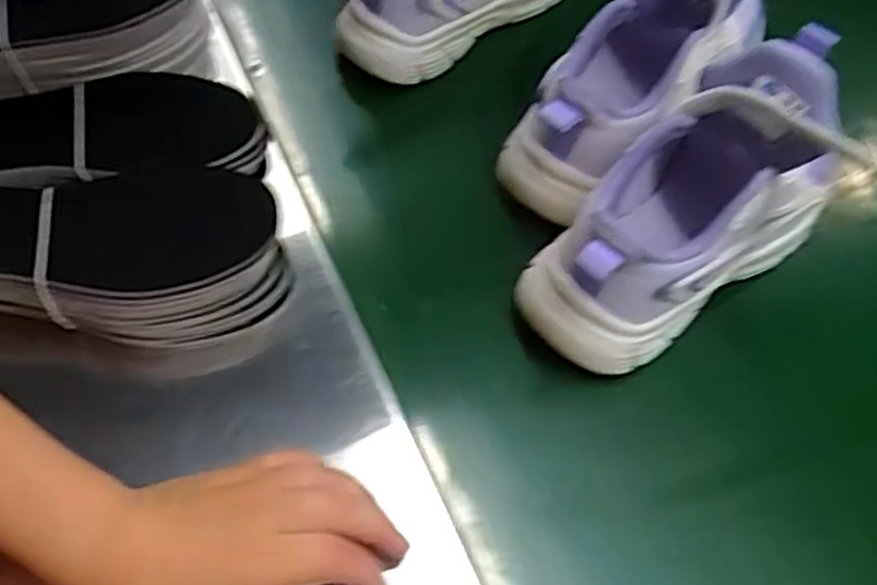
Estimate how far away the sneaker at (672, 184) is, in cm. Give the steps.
Opposite edges: (538, 336), (838, 36)
True span parallel to the image plane ≈ 22.0 cm
Apparent span = √((838 - 538)² + (336 - 36)²) = 424 px
Focal length ≈ 800 px
Distance = focal length · true span / apparent span = 800 · 22.0 / 424 = 41.5 cm
